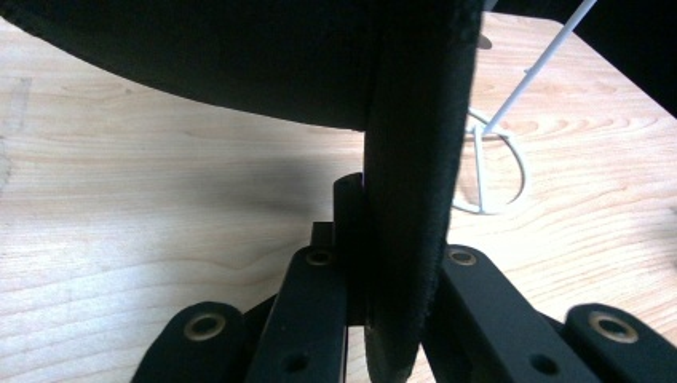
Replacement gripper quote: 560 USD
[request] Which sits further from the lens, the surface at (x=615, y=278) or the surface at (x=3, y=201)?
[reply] the surface at (x=615, y=278)
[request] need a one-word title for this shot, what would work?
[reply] Grasp
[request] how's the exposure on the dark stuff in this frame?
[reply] The dark areas are underexposed, so most of their surface detail is lost.
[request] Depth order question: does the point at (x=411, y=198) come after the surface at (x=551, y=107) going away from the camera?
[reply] No
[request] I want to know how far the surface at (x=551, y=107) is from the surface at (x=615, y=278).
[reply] It comes to 21.7 cm.
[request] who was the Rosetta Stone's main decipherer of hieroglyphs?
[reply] Jean-François Champollion is credited with deciphering them in the 1820s.
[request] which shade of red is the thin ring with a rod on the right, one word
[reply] White
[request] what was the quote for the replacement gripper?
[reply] 560 USD
